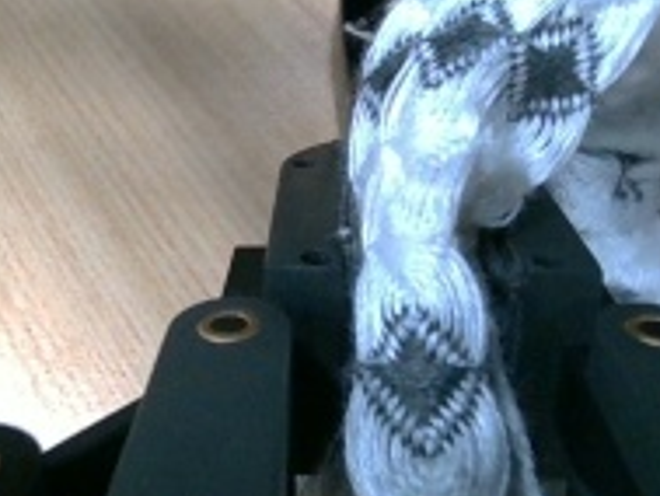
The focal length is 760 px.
is point [378, 298] closer than 0.06 m to the camera
Write 1 for yes and 0 for no.
0

Estimate the camera's range to point [511, 190].
Roughly 0.084 m

Can you estimate how far point [371, 148] is from point [511, 190]?
Roughly 0.016 m

What depth does the camera see point [260, 403] at?
Roughly 0.064 m

Measure how far point [78, 483] and point [378, 298] are from each other.
Roughly 0.032 m

Work out how far point [221, 333] is from the camera's viewpoint.
Roughly 0.075 m

camera to point [78, 483] distance pls
Roughly 0.068 m

How far does point [371, 148] lie from the point of view of this shot?
Roughly 0.082 m

